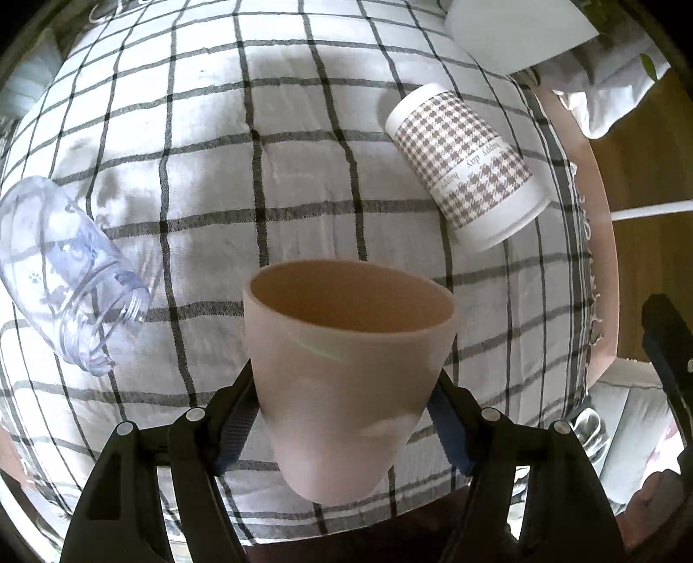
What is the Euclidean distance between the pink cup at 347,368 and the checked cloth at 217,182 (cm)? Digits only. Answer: 13.2
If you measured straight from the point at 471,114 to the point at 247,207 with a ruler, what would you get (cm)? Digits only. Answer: 13.9
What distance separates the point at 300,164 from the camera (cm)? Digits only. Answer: 14.4
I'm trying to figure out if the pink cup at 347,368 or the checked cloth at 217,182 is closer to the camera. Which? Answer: pink cup
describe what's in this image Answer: A black gripper holds a pinkish-beige cup above a checked cloth, with a clear glass jar lying on the left and a houndstooth-patterned paper cup lying on the right.
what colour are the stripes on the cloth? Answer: Dark grey
